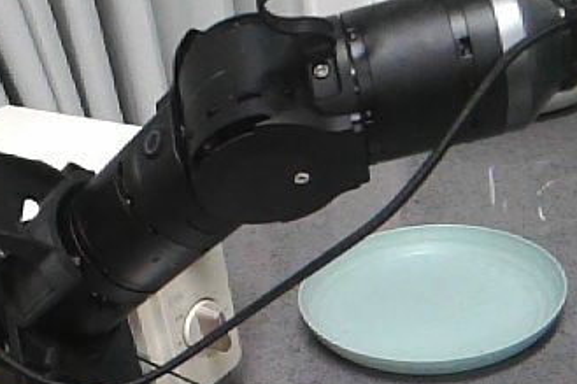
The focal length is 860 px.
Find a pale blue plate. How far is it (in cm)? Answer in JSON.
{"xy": [428, 298], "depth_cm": 68.5}
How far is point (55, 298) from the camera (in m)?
0.374
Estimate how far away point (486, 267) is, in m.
0.707
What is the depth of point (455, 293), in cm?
68.5
